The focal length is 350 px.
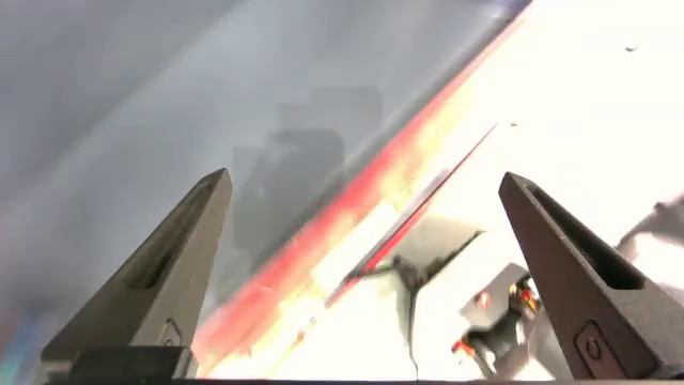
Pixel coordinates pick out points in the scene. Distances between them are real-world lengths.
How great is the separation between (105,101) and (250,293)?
16.0 centimetres

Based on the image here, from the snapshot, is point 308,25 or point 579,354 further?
point 308,25

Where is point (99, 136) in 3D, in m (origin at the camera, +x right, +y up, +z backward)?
(-0.155, 0.040, -0.220)

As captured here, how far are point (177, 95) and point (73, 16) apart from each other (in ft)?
0.351

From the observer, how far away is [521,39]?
23.4 centimetres

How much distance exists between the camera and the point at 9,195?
0.699 ft

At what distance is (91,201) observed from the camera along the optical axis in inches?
8.27

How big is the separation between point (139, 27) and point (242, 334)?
8.51 inches

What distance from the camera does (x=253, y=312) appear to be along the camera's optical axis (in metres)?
0.191

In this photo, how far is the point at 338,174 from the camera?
0.667 ft

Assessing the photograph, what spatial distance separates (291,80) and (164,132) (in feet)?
0.284

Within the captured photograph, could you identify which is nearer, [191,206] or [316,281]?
[191,206]

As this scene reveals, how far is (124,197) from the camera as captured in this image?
209mm

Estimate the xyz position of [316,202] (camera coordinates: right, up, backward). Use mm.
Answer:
(-14, -2, -200)

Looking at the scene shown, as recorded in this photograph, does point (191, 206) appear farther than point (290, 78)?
No

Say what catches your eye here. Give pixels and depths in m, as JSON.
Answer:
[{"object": "blurred red lip", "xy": [355, 201], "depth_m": 0.200}]

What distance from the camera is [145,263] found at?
0.083 metres

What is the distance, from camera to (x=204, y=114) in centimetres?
21.9
